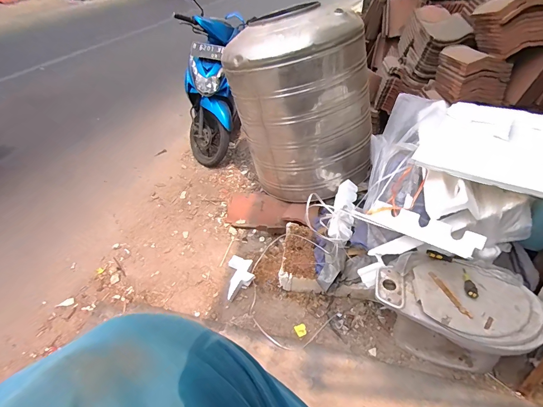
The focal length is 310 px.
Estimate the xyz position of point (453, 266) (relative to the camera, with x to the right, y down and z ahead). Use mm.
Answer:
(754, 260, 1306)

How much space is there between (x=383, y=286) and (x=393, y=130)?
0.890 meters

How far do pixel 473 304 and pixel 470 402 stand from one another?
18.11 inches

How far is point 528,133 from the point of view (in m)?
1.366

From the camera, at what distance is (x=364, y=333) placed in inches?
60.45

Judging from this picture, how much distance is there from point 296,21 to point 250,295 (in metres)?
1.449

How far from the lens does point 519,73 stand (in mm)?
1815

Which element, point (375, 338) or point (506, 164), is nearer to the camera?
point (506, 164)

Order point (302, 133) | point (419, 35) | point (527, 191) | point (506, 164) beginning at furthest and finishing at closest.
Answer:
point (419, 35) > point (302, 133) > point (506, 164) > point (527, 191)

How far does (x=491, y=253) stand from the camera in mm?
1251

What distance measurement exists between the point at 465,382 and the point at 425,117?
1.295m

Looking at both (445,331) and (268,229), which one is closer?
(445,331)

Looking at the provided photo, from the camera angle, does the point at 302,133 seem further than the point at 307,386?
Yes

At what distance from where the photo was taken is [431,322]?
118.4 cm

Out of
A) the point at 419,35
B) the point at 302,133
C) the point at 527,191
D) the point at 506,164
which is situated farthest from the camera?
the point at 419,35

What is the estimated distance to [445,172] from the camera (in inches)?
50.46

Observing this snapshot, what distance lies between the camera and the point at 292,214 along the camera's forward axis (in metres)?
2.072

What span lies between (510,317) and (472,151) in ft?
2.240

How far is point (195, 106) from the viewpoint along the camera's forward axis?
8.200 feet

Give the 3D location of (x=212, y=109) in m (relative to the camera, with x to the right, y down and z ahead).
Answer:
(-0.459, -0.739, 2.466)

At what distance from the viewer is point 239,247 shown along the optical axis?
2.026 meters

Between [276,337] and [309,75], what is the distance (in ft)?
4.429

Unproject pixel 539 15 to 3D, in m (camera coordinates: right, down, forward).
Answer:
(1.390, -0.979, 1.635)
